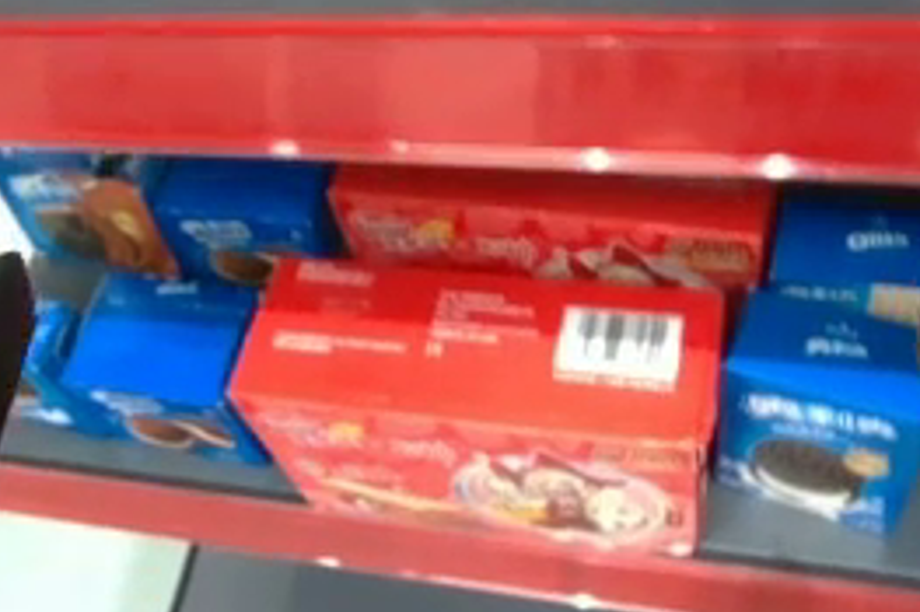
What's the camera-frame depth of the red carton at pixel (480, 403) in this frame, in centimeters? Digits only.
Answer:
55.4
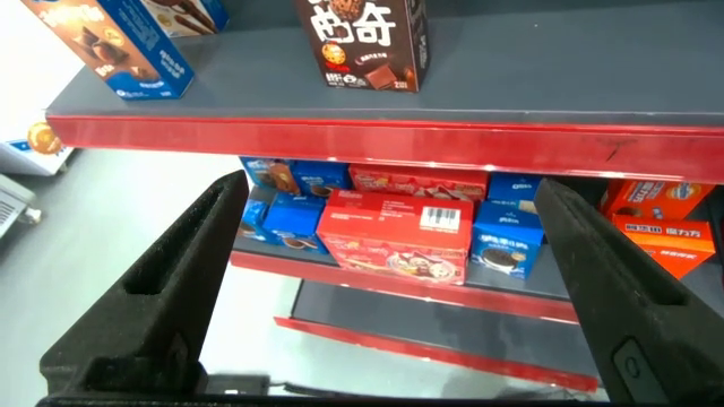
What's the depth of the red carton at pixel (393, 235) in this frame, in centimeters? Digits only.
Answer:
56.8
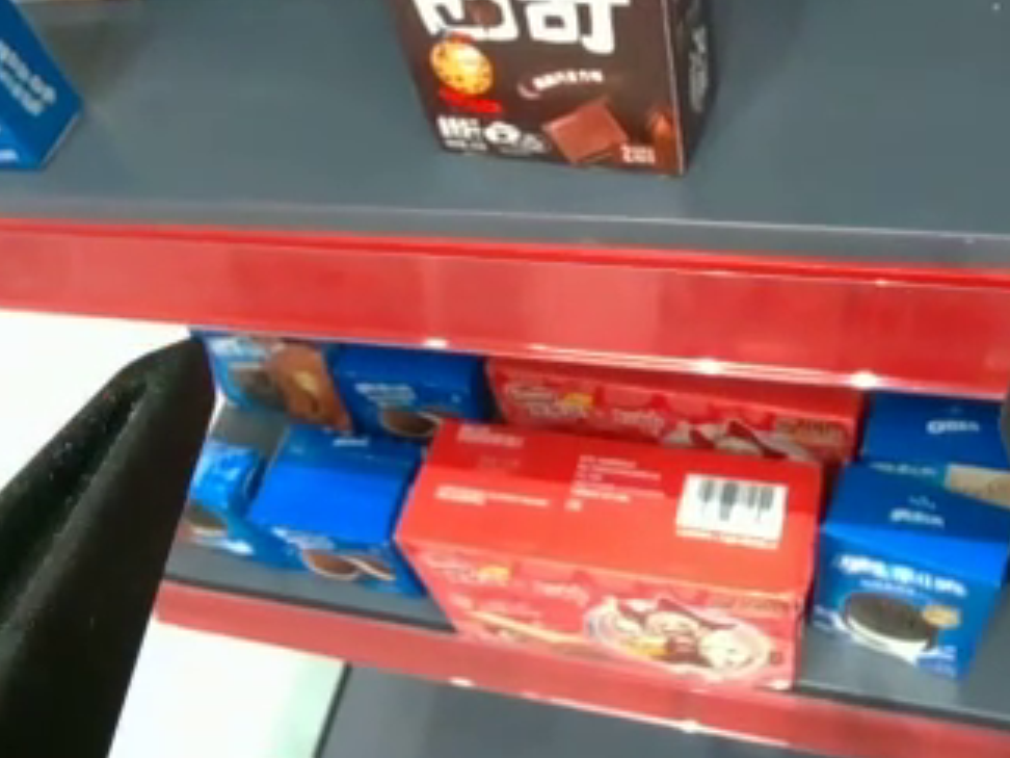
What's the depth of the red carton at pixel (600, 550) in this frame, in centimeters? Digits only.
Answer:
57.8
